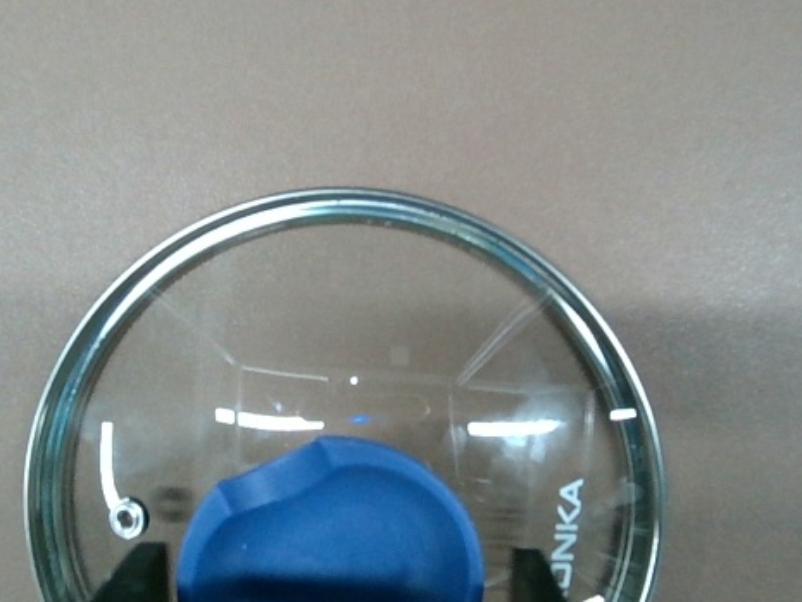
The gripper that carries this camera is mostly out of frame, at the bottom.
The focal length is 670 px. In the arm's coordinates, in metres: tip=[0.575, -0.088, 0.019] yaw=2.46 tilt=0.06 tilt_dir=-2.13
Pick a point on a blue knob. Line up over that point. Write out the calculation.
Blue knob: pixel (332, 563)
Where the gripper would land: (339, 594)
Offset right in the picture ≈ 0.001 m
Offset up in the picture ≈ 0.019 m
Picture right, in the arm's axes = (cos(yaw), sin(yaw)) = (cos(2.46), sin(2.46)) = (-0.777, 0.630)
Picture up, in the arm's axes = (-sin(yaw), cos(yaw)) = (-0.630, -0.777)
Move = offset right × picture right + offset up × picture up = 0.001 × (-0.777, 0.630) + 0.019 × (-0.630, -0.777) = (-0.013, -0.014) m
Target = tip + move = (0.575, -0.088) + (-0.013, -0.014) = (0.562, -0.102) m
Length of the move = √((-0.013)² + (-0.014)²) = 0.019 m
Lined up already (within 0.02 m)? 0.019 < 0.02, so yes
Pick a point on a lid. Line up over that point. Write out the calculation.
Lid: pixel (373, 316)
Where the gripper would land: (339, 594)
Offset right in the picture ≈ 0.009 m
Offset up in the picture ≈ 0.068 m
Picture right, in the arm's axes = (cos(yaw), sin(yaw)) = (cos(2.46), sin(2.46)) = (-0.777, 0.630)
Picture up, in the arm's axes = (-sin(yaw), cos(yaw)) = (-0.630, -0.777)
Move = offset right × picture right + offset up × picture up = 0.009 × (-0.777, 0.630) + 0.068 × (-0.630, -0.777) = (-0.050, -0.047) m
Target = tip + move = (0.575, -0.088) + (-0.050, -0.047) = (0.525, -0.135) m
Length of the move = √((-0.050)² + (-0.047)²) = 0.069 m
Lined up already (within 0.02 m)? 0.069 ≥ 0.02, so no
